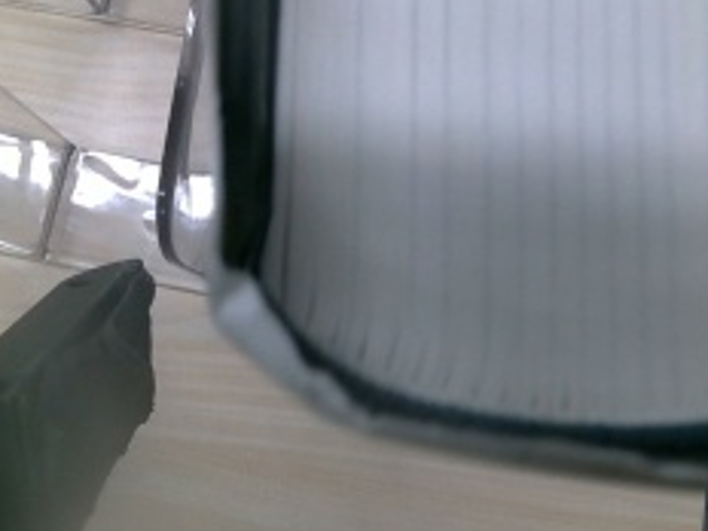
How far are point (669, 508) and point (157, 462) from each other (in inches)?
7.40

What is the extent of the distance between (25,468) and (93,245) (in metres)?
0.204

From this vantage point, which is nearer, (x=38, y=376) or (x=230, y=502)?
(x=38, y=376)

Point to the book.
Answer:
(553, 151)

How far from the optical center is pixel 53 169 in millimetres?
258

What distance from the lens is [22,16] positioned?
0.265 m

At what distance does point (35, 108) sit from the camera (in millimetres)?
261

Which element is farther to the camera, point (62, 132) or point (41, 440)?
point (62, 132)

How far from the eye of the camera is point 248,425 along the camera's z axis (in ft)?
0.813

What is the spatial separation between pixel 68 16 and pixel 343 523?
0.226m

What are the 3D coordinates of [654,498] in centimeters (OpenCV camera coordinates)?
(10.9, 8.5, 24.2)

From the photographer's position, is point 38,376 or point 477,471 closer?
point 38,376

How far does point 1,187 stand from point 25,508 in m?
0.227

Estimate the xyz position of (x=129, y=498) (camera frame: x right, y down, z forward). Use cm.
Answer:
(-8.3, 8.7, 24.6)

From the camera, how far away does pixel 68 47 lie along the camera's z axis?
0.865 ft

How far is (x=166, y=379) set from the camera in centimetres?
25.0

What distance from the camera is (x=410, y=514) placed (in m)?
0.243

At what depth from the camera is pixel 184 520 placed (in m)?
0.245
